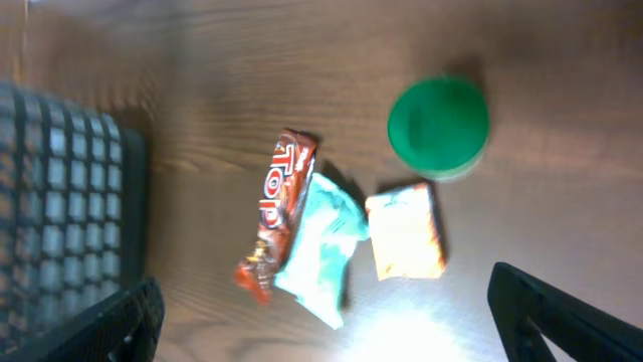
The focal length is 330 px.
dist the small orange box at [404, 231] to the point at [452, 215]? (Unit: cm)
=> 4.9
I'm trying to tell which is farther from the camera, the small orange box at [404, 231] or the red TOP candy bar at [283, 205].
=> red TOP candy bar
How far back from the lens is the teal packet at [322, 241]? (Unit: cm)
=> 28.9
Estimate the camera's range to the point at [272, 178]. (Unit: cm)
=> 34.9
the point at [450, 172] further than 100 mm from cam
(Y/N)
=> Y
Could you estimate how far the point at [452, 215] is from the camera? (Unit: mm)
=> 286
